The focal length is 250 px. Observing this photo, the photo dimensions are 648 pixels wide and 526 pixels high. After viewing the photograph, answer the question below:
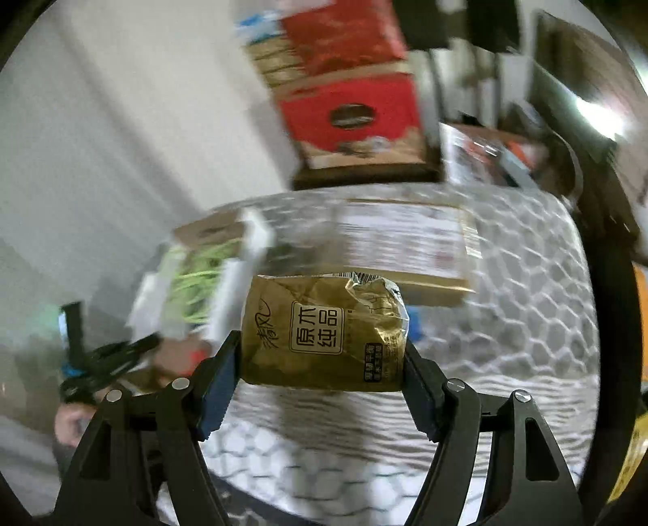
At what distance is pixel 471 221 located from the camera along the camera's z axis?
0.825 ft

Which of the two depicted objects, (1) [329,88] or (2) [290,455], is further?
(1) [329,88]

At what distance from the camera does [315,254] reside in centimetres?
30.4

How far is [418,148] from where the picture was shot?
0.552 metres

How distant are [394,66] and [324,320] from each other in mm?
645

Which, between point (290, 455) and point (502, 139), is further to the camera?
point (502, 139)

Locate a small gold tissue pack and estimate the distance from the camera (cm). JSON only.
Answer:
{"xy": [324, 332], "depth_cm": 9.4}

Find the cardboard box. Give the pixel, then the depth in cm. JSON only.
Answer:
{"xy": [211, 267], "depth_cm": 33.3}

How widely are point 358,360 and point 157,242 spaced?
572 millimetres

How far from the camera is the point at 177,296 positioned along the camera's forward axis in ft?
1.110

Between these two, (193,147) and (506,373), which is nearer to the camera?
(506,373)

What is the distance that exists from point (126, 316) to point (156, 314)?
0.865ft

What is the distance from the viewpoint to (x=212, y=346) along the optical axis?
0.719ft

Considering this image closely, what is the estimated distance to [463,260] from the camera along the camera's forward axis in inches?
6.78

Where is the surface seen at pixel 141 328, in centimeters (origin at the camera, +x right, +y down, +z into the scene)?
(-25.8, 8.8, 29.4)

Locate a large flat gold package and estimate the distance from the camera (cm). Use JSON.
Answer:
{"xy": [409, 247], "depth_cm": 19.9}

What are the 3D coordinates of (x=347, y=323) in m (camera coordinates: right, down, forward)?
(0.012, 0.021, 0.094)

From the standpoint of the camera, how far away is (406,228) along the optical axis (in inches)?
8.34

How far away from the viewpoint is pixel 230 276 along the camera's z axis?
248 millimetres

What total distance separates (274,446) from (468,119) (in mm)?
1042
